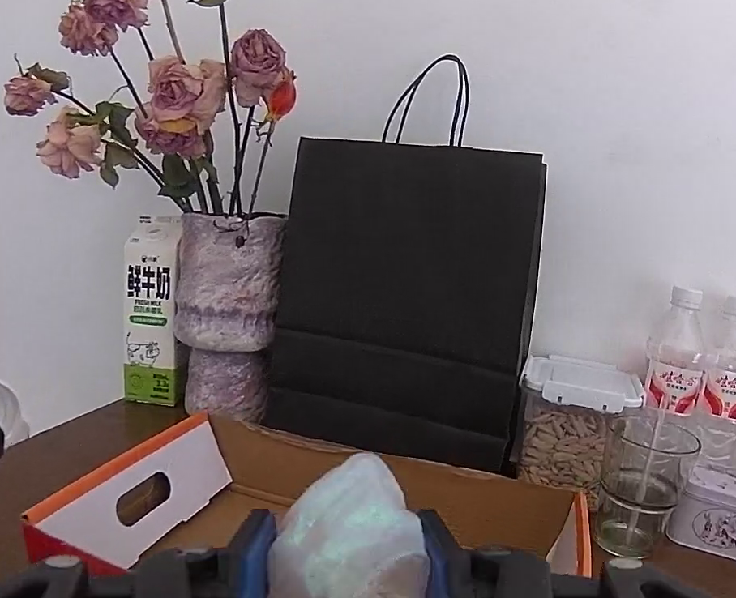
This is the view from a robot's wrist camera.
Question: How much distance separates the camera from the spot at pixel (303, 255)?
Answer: 24 in

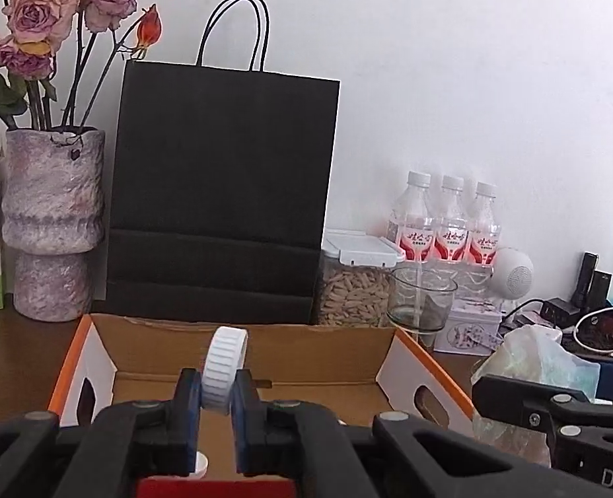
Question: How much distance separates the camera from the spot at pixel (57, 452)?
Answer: 3 in

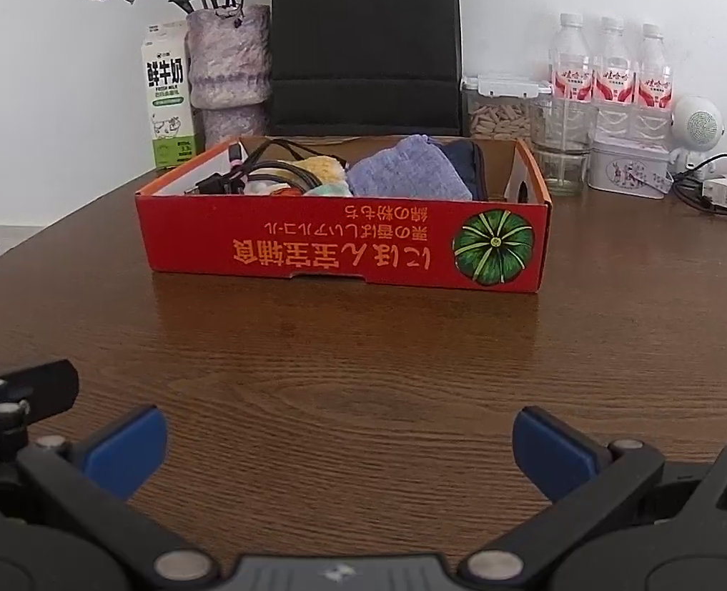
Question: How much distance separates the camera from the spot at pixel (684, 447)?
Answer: 9 in

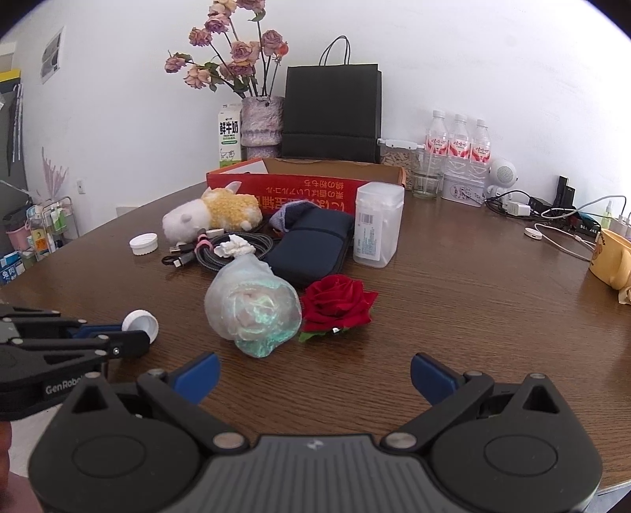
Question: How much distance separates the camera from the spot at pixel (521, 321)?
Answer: 9 in

